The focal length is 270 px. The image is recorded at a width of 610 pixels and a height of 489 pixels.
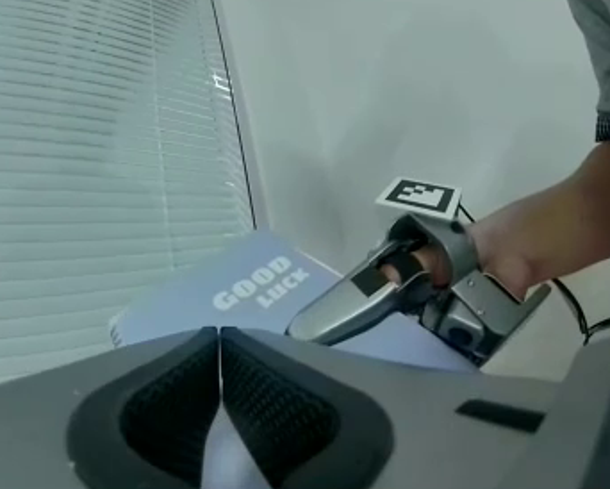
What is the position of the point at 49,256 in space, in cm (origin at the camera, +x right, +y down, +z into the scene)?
(-30.5, 2.8, 23.4)

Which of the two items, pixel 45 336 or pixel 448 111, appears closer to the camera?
pixel 45 336

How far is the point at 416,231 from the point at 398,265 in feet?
0.123

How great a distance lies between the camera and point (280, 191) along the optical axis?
1.775 feet

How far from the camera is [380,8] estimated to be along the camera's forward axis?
1.806 feet

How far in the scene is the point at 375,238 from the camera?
65.6 centimetres

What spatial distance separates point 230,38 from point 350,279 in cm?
59.4

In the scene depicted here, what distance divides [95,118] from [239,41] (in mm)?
412

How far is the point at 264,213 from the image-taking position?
50.4cm

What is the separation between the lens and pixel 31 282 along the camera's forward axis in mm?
215

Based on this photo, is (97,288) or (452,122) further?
(452,122)

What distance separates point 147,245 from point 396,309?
0.324 m

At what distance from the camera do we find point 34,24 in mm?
182

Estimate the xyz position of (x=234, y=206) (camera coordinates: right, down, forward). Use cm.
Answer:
(-12.5, -6.8, 47.2)

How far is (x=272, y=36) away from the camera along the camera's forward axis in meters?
0.621

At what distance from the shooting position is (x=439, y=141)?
567mm

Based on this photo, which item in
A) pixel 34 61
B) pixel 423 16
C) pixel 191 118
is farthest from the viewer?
pixel 423 16

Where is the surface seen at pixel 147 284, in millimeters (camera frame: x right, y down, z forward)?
(-219, 65, 342)

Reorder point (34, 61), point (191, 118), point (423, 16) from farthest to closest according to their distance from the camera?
point (423, 16), point (191, 118), point (34, 61)

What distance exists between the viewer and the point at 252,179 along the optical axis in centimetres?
49.4

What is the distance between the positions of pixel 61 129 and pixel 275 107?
452 millimetres

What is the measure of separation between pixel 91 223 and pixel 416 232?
374 mm

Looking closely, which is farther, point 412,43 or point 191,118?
point 412,43
